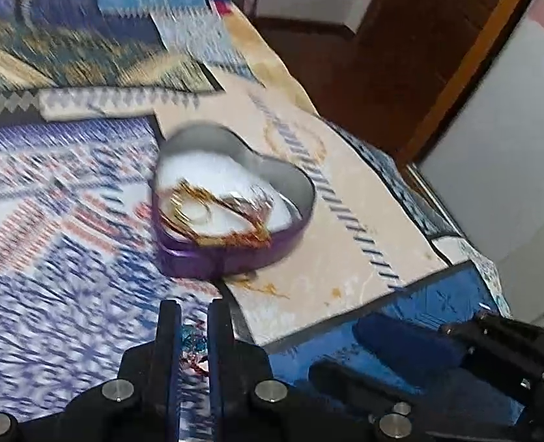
1. Is the spot at pixel (309,287) nearer to the camera than the spot at pixel (144,403), or the other way round?
The spot at pixel (144,403)
2. Which one is closer to the lens, the spot at pixel (219,399) or the spot at pixel (210,144), in this image?
The spot at pixel (219,399)
3. Estimate depth: the spot at pixel (513,21). (Unit: cm)
89 centimeters
4. The spot at pixel (479,44) from the spot at pixel (513,21), distance, in cm?
14 centimeters
5. Is the spot at pixel (412,41) nearer the camera than the spot at pixel (479,44), or is it the reverse?
The spot at pixel (479,44)
